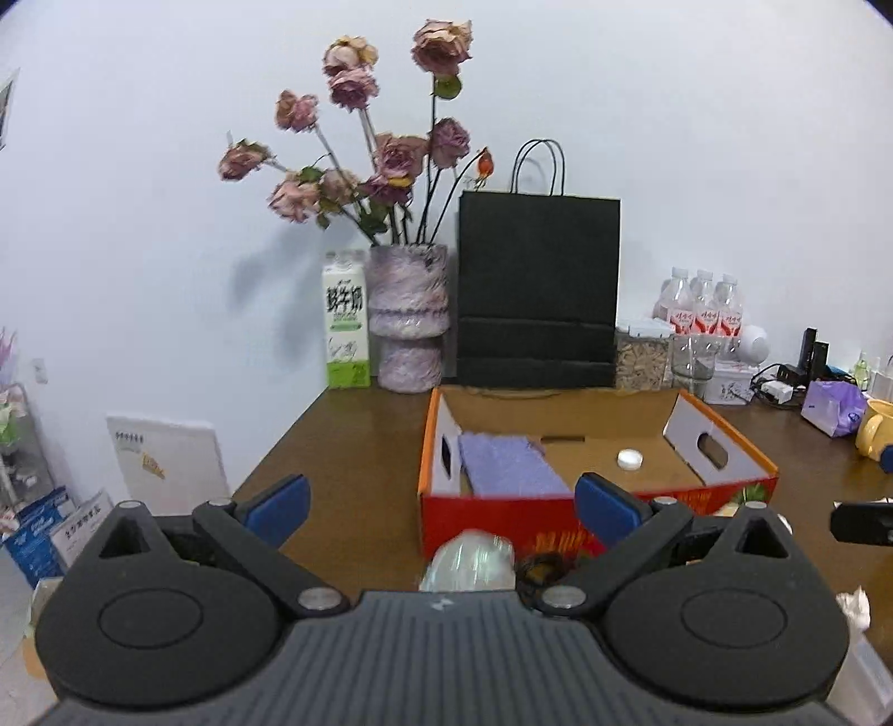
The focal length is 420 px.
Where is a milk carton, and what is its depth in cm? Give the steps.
Position in the image: (342, 271)
Edge pixels: (343, 252), (349, 387)
Size in pixels = √((349 − 343)² + (387 − 252)²) = 135 px
Physical size ≈ 23.2 cm
Depth = focal length × physical size / size in pixels = 420 × 23.2 / 135 = 72.2 cm
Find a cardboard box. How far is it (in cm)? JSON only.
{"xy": [699, 462], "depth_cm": 42.0}
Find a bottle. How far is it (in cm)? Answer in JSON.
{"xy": [674, 306], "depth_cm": 67.9}
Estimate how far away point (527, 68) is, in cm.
60.8
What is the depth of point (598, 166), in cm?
65.6
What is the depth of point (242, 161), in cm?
51.4
